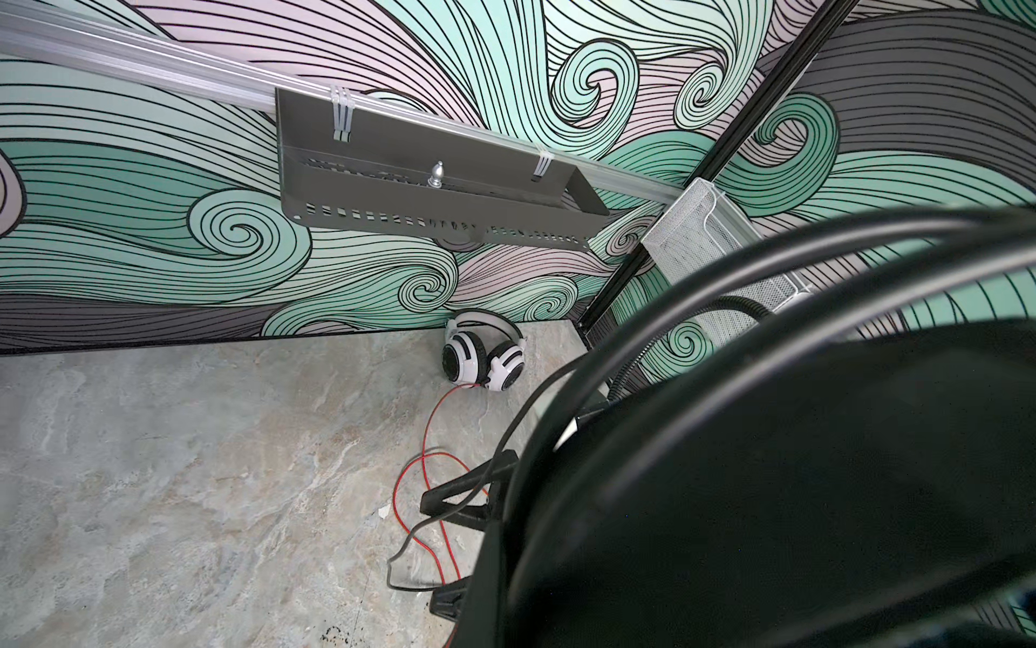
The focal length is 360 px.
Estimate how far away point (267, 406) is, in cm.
55.5
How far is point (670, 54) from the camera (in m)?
0.533
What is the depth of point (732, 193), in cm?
70.6
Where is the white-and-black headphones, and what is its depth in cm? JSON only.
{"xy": [494, 370], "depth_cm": 67.3}
